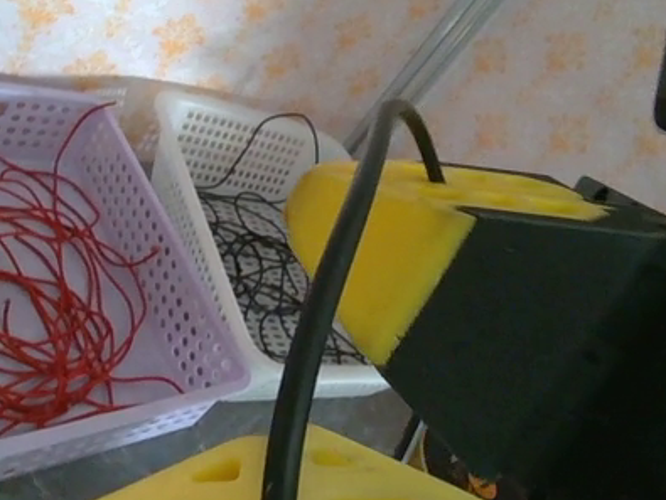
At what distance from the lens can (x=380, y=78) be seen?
2.854 feet

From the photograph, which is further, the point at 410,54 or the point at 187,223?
the point at 410,54

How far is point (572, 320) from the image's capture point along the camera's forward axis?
0.125 metres

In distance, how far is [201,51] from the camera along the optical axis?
67.8 cm

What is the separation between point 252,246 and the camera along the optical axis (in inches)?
29.09

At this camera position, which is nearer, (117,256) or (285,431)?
(285,431)

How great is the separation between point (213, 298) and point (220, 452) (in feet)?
1.500

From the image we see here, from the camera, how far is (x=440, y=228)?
120 mm

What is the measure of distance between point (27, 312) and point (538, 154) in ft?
1.894

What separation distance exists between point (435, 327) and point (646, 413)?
0.044 meters

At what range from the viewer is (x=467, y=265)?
0.122 metres

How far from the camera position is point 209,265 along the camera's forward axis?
1.752ft

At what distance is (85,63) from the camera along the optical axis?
24.17 inches

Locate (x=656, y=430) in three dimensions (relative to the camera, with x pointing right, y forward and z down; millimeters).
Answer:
(59, 129, 33)

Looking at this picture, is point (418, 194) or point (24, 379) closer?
point (418, 194)

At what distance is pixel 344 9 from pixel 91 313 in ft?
1.426

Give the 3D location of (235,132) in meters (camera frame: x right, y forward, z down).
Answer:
(-0.112, 0.743, -0.134)
